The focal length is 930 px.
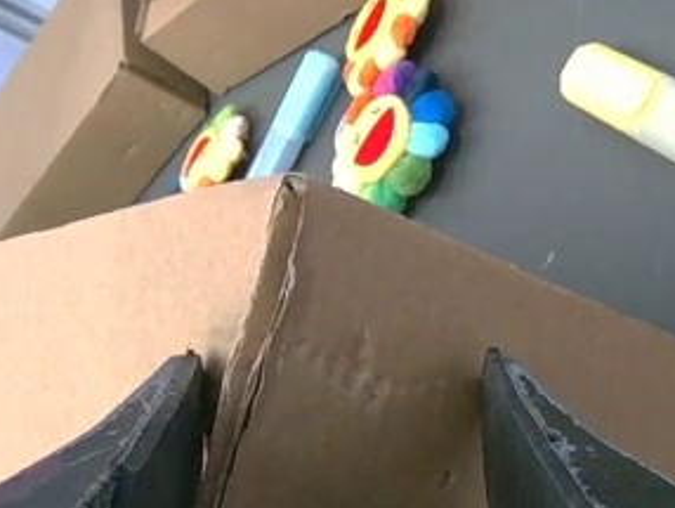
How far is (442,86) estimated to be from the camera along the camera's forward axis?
41.1 centimetres

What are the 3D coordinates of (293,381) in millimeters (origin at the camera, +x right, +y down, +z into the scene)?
(-6, 18, 135)

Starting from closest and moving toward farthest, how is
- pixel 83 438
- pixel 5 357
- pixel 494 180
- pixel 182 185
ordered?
pixel 83 438, pixel 5 357, pixel 494 180, pixel 182 185

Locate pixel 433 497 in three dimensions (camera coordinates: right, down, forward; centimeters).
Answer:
(1.5, 3.9, 14.8)

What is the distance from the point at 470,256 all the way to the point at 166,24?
1.348 feet

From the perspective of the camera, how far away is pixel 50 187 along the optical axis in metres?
0.611

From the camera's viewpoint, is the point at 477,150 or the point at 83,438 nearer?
the point at 83,438

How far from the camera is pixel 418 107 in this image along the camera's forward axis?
0.386 metres

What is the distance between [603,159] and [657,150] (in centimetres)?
2.9

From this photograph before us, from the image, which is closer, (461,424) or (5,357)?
(461,424)

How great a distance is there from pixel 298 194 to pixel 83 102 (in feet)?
1.574

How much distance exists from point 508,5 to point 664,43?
0.293 feet

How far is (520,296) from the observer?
0.160 meters

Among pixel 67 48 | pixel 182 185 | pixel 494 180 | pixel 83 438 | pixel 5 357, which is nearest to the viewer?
pixel 83 438

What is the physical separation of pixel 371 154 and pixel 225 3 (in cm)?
15.6

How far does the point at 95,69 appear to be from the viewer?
23.12 inches

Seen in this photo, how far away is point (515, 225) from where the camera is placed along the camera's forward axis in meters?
0.349

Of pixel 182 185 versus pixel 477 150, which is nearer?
pixel 477 150

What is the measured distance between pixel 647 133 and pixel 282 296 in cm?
20.2

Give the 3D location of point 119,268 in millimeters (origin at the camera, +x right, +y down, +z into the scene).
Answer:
(-40, 3, 174)

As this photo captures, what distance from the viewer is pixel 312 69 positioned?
1.542 feet

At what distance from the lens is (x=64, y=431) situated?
0.582ft

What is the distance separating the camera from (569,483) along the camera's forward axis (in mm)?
94
